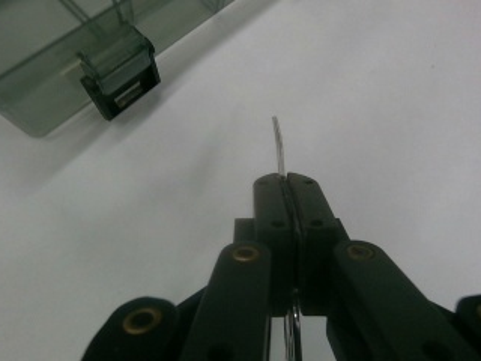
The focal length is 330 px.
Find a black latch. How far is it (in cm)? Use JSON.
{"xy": [119, 66], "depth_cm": 10.9}
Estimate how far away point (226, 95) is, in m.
0.15
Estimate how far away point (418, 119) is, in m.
0.17
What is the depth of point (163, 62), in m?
0.14
